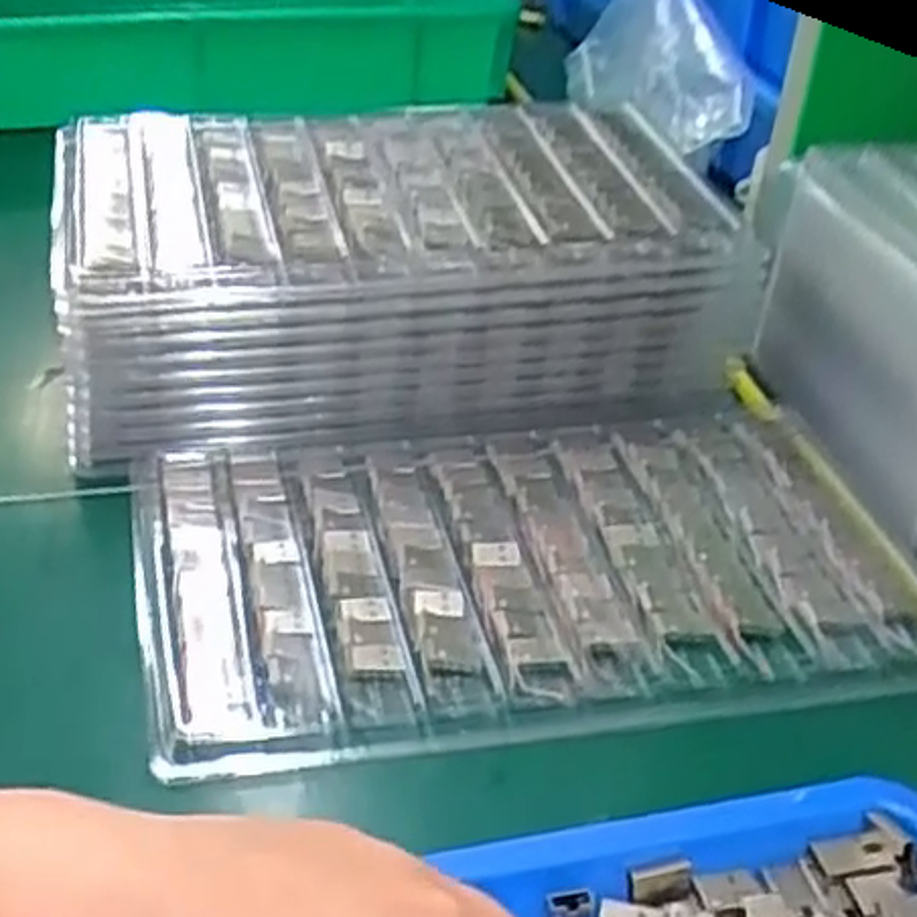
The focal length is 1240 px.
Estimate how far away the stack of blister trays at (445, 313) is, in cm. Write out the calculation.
Edges: (53, 313), (743, 236)
True size ≈ 31.9 cm
Size in pixels = sqrt((743 - 53)^2 + (313 - 236)^2) = 694 px
Distance = focal length * true size / size in pixels = 1240 * 31.9 / 694 = 57.0 cm
